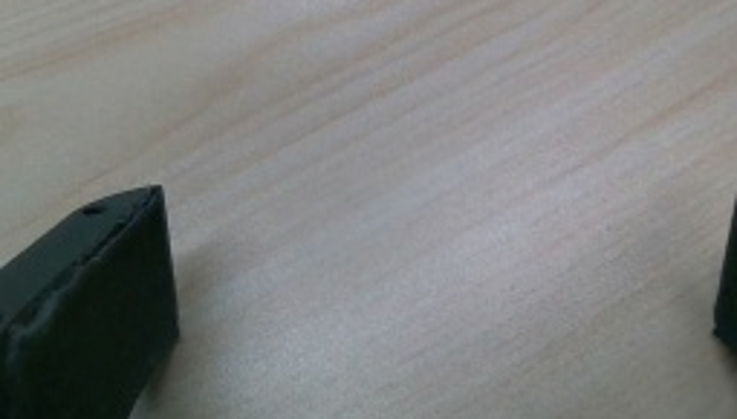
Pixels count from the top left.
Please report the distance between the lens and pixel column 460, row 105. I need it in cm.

I'd estimate 11.9 cm.

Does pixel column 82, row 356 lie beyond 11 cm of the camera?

No.

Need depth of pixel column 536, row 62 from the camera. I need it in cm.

I'd say 12.3 cm.

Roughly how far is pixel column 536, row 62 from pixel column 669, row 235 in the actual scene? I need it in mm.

They're about 42 mm apart.

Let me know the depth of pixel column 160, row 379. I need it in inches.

Roughly 3.9 in from the viewpoint.

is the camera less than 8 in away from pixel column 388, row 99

Yes.

